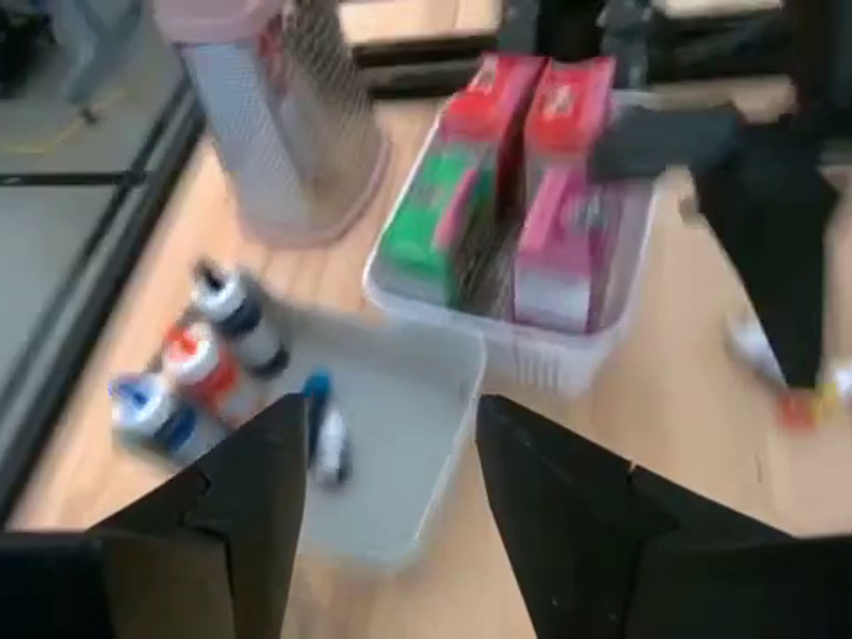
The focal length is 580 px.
**Tool tip moves 150 millimeters along its heading. Still short of the tiny blue-capped bottle at [325, 437] afterwards?**
Yes

**Robot, how far up or down in your own frame do you need to shift to line up with the tiny blue-capped bottle at [325, 437]?**
Down: 144 millimeters

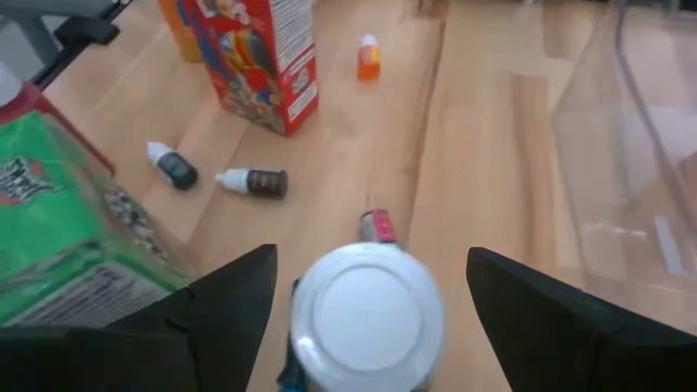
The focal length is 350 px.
**Robot, how far up or down in your own frame do you need to shift to line up with the white-lidded jar at [366, 316]?**
Down: 11 millimeters

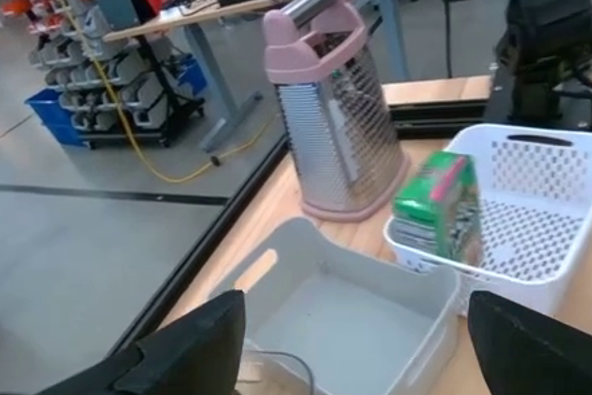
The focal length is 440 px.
**Robot, how far up or down in your own frame do you need to shift to line up with the grey bin at [344, 327]?**
Down: 171 millimeters

